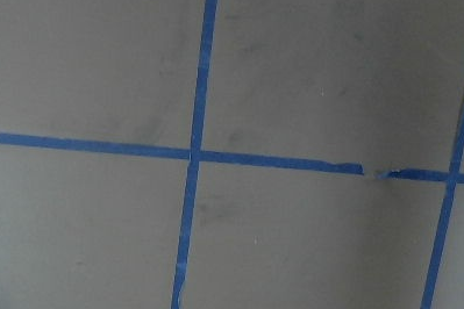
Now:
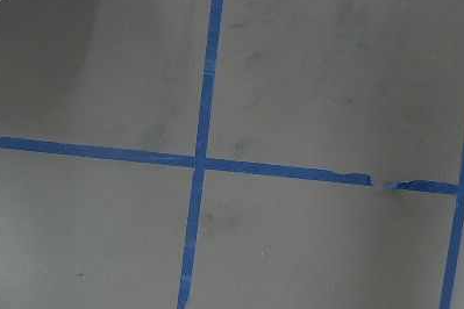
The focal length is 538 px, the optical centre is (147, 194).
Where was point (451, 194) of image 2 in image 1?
[441, 182]
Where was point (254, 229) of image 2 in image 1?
[247, 218]
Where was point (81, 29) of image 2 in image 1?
[75, 22]
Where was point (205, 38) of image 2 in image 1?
[199, 30]
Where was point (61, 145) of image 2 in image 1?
[57, 140]
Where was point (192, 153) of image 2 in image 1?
[187, 146]
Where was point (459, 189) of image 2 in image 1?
[449, 177]
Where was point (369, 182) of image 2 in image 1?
[361, 172]
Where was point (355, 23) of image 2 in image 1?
[351, 13]
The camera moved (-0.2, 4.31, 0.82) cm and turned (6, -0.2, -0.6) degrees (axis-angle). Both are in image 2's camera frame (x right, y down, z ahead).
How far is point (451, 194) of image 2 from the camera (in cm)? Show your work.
Same point in image 1: (441, 182)
Lens distortion: small
Corrected for the turn = (441, 182) rotated by (-6, 0.2, 0.6) degrees = (444, 242)
Shift in y = 242 - 194 = 48 px
Pixels from centre = 242 - 194 = 48 px
Depth = (focal length * move down - pixels from centre * move ahead) / shift = (538 * 4.31 - 48 * 0.82) / 48 = (2318.78 - 39.36) / 48 = 2279.42 / 48 = 47.5 cm
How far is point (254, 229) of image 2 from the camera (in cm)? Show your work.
Same point in image 1: (247, 218)
Lens distortion: small
Corrected for the turn = (247, 218) rotated by (-6, 0.2, 0.6) degrees = (249, 276)
Shift in y = 276 - 229 = 47 px
Pixels from centre = 276 - 194 = 82 px
Depth = (focal length * move down - pixels from centre * move ahead) / shift = (538 * 4.31 - 82 * 0.82) / 47 = (2318.78 - 67.24) / 47 = 2251.54 / 47 = 47.9 cm
